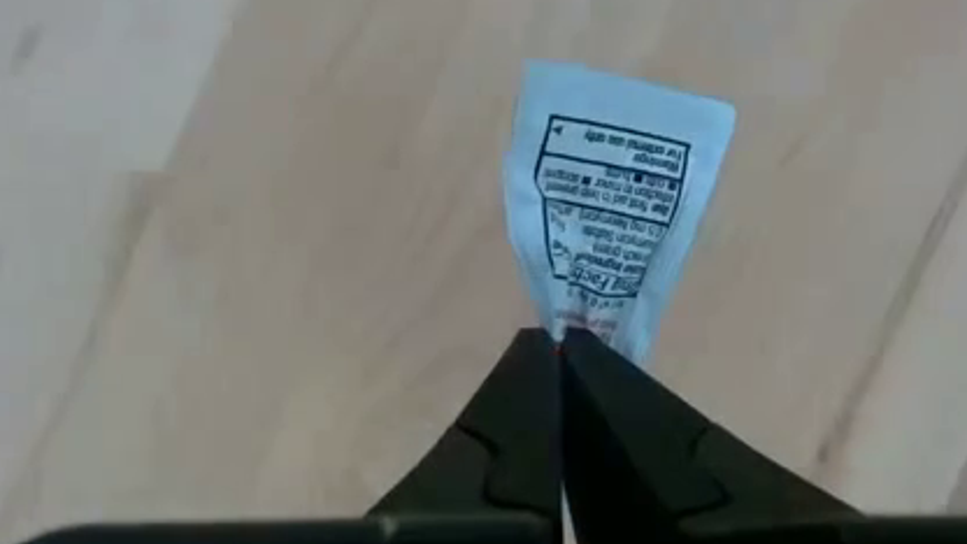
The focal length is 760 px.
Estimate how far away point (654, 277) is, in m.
0.122
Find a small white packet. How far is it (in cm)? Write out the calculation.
Position in the image: (621, 138)
Edge pixels: (504, 183), (693, 235)
Apparent size = √((693 − 504)² + (235 − 183)²) = 196 px
Real size ≈ 3.2 cm
Distance = focal length × real size ÷ apparent size = 760 × 3.2 ÷ 196 = 12.4 cm
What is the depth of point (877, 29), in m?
0.188
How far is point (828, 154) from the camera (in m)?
0.191
